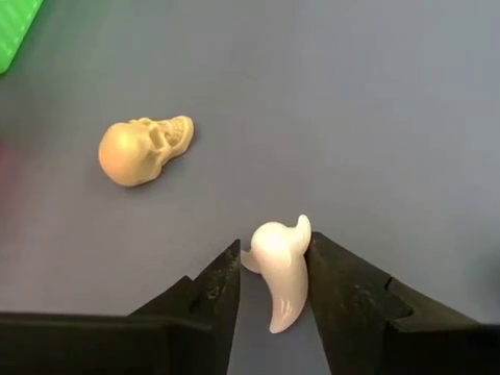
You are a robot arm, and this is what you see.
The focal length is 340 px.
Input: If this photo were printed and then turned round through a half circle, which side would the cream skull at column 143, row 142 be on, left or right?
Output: Right
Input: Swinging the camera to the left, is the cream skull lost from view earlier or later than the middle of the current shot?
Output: Later
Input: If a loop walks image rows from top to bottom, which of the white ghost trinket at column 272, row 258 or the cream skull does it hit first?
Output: The cream skull
